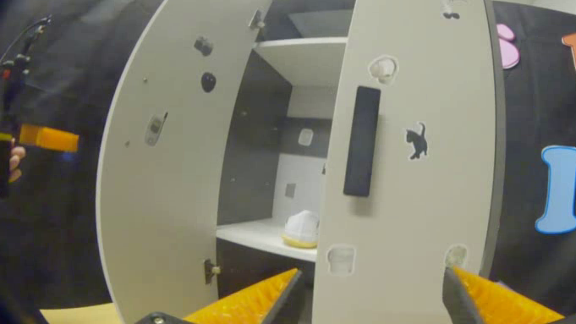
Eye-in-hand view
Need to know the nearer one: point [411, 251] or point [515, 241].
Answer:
point [411, 251]
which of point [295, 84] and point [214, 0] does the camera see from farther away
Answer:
point [295, 84]
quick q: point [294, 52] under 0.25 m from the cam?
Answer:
no
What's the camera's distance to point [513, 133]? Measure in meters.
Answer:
0.594 m
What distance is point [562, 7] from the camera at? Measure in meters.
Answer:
0.807 m
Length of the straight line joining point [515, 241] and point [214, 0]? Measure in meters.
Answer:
1.028 m
